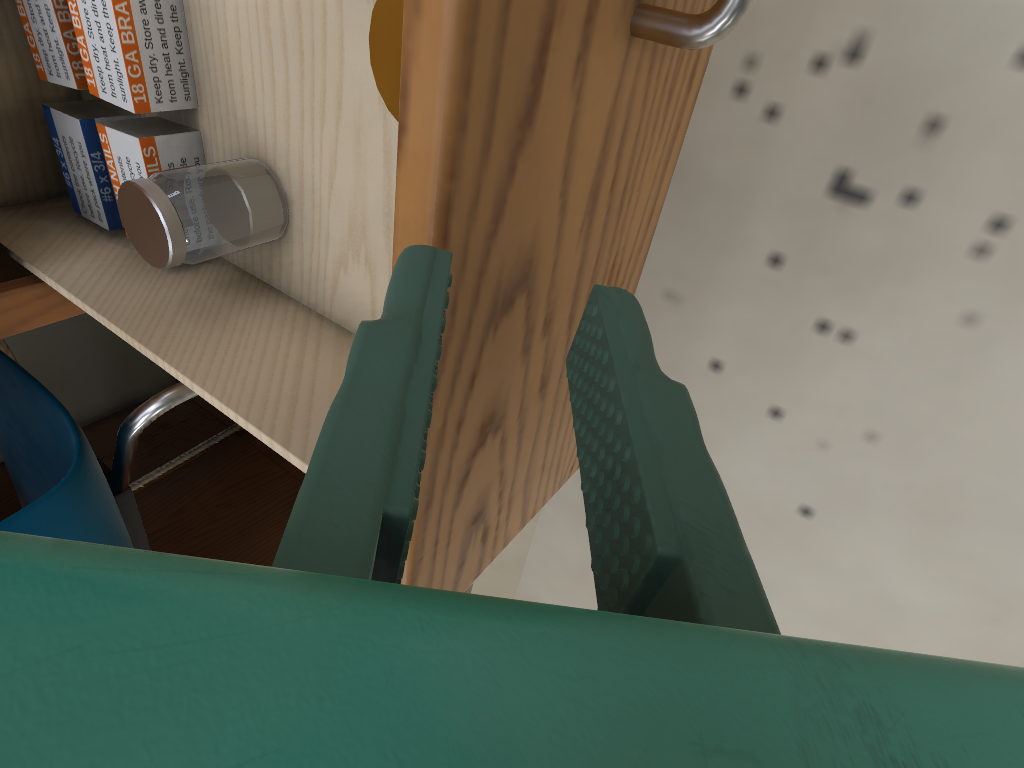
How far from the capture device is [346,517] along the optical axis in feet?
0.217

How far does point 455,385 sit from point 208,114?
353 millimetres

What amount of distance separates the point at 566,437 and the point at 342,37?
0.250 metres

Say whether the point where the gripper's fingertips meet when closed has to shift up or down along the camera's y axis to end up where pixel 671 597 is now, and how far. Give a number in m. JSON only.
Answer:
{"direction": "down", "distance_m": 0.052}

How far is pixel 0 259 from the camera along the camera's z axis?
0.499 meters

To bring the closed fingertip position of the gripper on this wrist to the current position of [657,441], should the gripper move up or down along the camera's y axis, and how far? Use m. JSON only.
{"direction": "down", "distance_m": 0.033}

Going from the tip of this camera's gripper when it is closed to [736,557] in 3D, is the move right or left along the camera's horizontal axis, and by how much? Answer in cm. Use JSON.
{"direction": "right", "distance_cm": 2.8}

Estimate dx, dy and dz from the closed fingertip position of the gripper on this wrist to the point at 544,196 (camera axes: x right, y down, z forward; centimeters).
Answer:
(1.0, -3.3, 4.0)

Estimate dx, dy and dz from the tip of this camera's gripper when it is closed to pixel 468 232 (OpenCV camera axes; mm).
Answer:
(-12, -16, 15)

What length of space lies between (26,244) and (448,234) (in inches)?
18.59

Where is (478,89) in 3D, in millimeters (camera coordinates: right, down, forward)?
(-8, -67, 136)

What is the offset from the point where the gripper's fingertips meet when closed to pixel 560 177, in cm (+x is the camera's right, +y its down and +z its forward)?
(1.5, -4.0, 4.3)

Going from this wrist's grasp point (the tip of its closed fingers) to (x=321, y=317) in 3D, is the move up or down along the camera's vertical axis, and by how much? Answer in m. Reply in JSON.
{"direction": "up", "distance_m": 0.024}

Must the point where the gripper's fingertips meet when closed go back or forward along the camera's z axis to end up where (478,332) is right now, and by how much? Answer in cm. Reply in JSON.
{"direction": "forward", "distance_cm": 4.5}

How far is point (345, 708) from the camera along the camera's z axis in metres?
0.040

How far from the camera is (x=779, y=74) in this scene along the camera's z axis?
0.527 m

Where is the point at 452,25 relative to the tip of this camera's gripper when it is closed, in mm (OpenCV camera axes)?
(-12, -49, -21)

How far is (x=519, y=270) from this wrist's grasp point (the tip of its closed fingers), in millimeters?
50

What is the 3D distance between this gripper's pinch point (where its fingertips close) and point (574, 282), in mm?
97

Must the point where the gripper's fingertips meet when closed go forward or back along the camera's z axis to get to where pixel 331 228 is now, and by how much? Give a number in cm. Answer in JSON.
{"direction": "forward", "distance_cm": 25.1}
